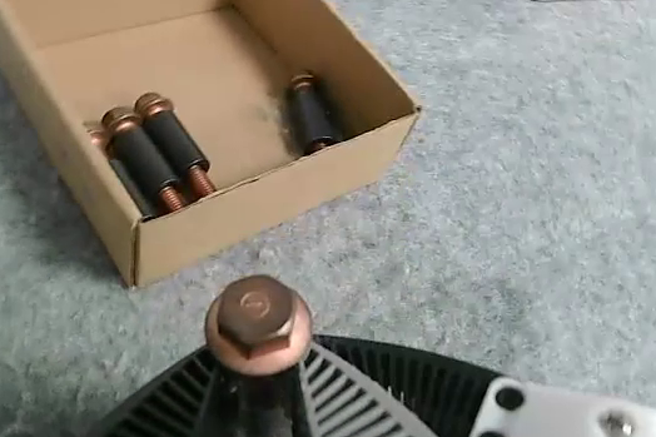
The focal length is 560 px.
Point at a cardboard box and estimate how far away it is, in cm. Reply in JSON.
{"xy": [269, 204], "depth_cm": 25.0}
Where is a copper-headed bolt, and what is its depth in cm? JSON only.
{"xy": [258, 321], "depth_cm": 10.1}
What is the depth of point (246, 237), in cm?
26.5
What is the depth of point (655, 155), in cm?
37.5
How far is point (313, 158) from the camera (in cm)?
23.9
